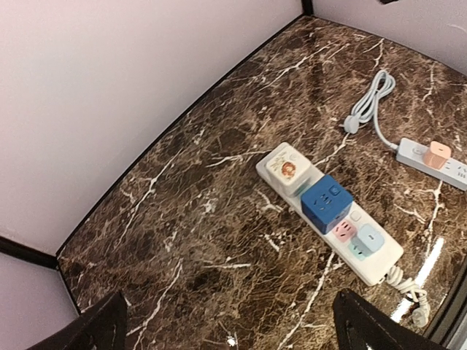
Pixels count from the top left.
Is the fingertip distance to the white power strip at (372, 267) shorter than 14 centimetres? Answer: No.
How far must I push the gripper forward so the fingertips line up with the blue cube at (326, 202)? Answer in cm. Tell me briefly. Answer: 23.0 centimetres from the fingertips.
how much do we shift the wrist sideways to center the fingers on the blue cube at (326, 202)
Answer in cm. Tell me briefly. Answer: Probably 13.7 centimetres to the right.
